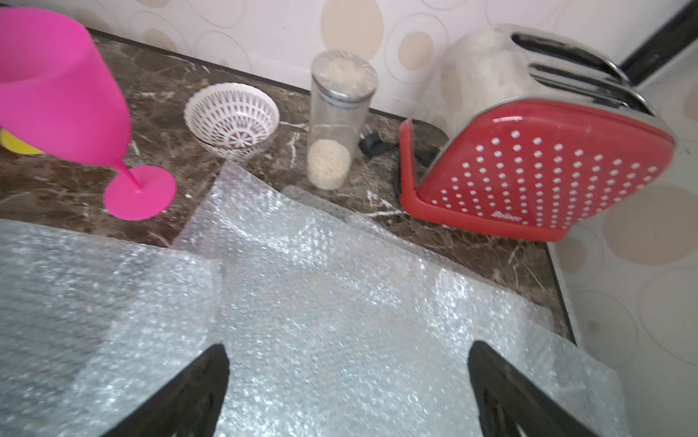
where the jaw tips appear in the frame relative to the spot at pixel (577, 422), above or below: above
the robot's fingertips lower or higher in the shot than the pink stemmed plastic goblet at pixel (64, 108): lower
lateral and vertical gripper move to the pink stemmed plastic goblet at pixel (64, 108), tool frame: 0.201 metres to the left, then 0.075 metres up
